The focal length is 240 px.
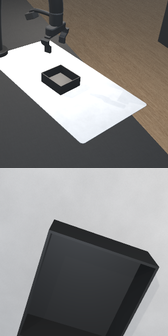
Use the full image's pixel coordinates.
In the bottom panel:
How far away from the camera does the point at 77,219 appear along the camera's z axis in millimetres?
236

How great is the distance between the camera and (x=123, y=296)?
26.0 cm

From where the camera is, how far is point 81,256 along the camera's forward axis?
0.804 ft

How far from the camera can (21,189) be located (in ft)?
0.743

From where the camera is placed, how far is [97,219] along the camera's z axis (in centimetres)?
23.6

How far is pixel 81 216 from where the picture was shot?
0.235m

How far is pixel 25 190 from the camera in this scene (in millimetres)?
227

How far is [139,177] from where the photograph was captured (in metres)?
0.224

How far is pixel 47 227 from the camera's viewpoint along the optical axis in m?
0.238
